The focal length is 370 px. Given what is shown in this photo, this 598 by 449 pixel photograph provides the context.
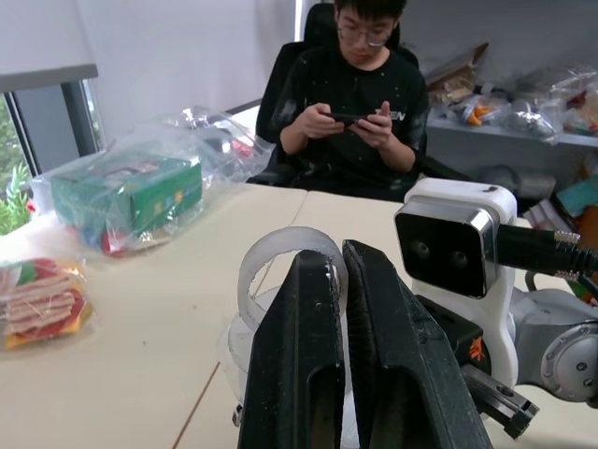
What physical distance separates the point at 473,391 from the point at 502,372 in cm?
3.1

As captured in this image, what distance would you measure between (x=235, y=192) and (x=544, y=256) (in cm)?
58.9

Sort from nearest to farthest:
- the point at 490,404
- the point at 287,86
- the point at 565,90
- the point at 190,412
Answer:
1. the point at 490,404
2. the point at 190,412
3. the point at 287,86
4. the point at 565,90

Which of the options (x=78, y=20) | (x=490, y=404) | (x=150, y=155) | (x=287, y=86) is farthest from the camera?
(x=287, y=86)

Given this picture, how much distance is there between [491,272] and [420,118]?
906 mm

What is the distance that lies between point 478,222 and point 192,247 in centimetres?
43.0

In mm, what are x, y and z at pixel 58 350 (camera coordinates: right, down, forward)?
(-224, 116, 339)

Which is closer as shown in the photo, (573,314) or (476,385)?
(476,385)

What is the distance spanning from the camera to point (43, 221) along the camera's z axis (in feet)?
1.76

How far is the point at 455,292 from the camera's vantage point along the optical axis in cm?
16.0

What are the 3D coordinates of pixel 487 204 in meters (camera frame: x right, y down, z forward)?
(0.072, -0.008, 0.141)

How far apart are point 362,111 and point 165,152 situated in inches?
22.13

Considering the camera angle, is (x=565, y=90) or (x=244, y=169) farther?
(x=565, y=90)

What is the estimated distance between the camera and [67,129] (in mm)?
726

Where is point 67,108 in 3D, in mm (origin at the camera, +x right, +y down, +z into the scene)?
(-449, -228, 706)

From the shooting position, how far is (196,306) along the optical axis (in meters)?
0.40

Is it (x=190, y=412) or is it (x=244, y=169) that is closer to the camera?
(x=190, y=412)

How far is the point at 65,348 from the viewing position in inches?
13.44

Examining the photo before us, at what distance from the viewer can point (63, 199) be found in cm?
47.8

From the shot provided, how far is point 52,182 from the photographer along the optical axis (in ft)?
1.56

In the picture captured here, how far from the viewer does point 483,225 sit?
0.14 m

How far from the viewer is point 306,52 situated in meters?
0.96

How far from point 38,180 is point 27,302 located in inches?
8.43
